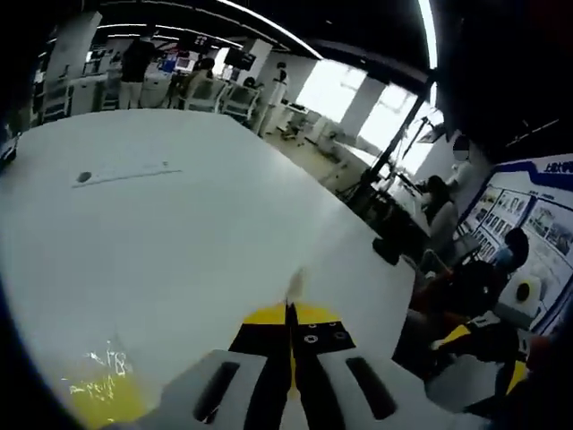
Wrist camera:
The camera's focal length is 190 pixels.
Q1. i need the depth for the spot at 277,223
Measure in meters.
A1. 0.392 m

Q2. What is the depth value of the spot at 345,81 in meters?
A2. 4.048 m

Q3. Depth check: which is nearer the camera, the spot at 345,132 or the spot at 163,235?
A3. the spot at 163,235

